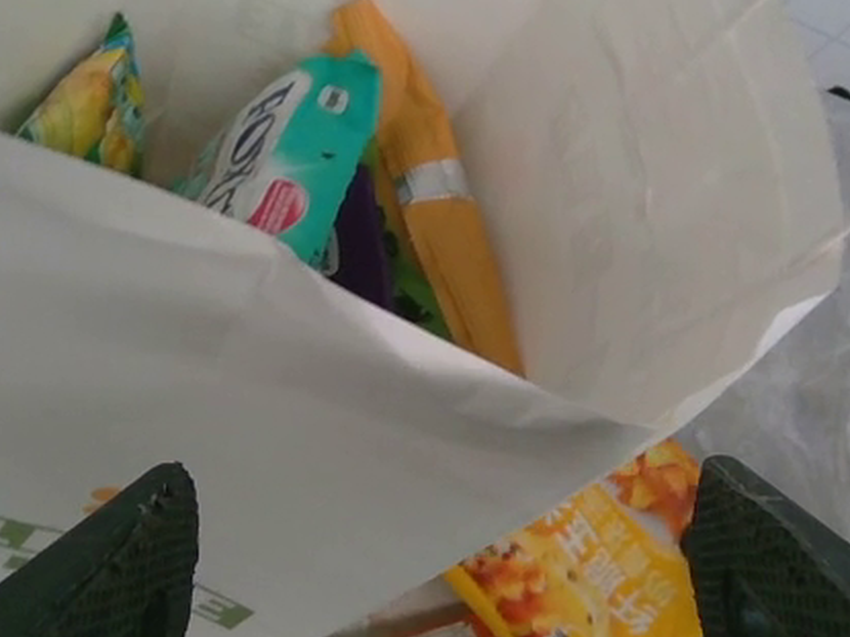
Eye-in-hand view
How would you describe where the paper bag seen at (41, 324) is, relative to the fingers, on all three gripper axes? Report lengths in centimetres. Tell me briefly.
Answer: About 5.7cm to the left, 0.8cm up and 2.5cm forward.
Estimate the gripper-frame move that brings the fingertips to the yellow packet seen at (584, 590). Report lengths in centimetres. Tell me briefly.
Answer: Move the gripper 5.9cm to the right, 20.7cm down and 14.9cm forward.
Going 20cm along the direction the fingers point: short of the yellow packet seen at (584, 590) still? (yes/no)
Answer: No.
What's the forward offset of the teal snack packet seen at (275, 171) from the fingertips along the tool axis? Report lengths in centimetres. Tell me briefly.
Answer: Roughly 13.7cm.
